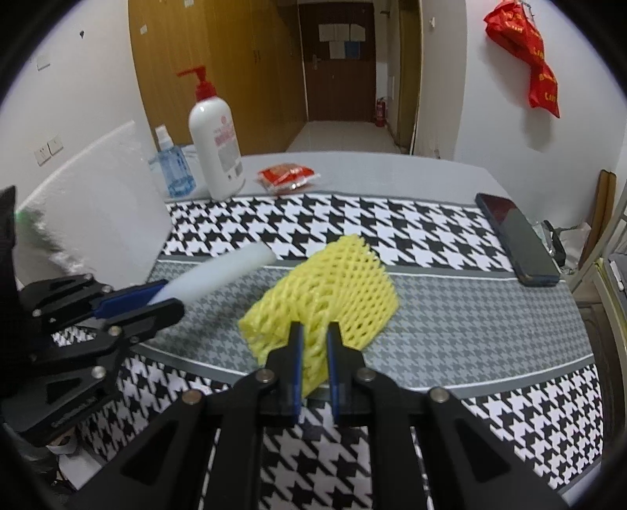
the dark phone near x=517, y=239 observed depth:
21.3 centimetres
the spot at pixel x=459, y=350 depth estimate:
15.3 centimetres
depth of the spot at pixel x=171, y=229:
28.1 centimetres
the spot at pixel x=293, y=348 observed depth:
9.5 centimetres
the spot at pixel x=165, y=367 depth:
15.8 centimetres
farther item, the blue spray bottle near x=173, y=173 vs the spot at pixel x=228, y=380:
the blue spray bottle near x=173, y=173
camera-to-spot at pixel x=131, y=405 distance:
13.2 centimetres
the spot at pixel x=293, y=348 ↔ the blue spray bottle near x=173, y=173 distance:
37.3 centimetres
